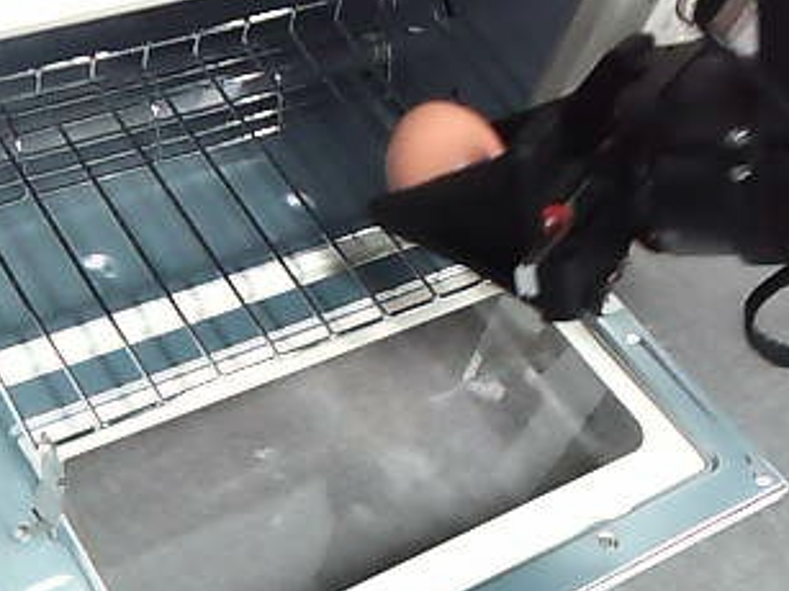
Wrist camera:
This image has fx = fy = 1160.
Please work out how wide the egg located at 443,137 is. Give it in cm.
I'd estimate 4.1 cm.
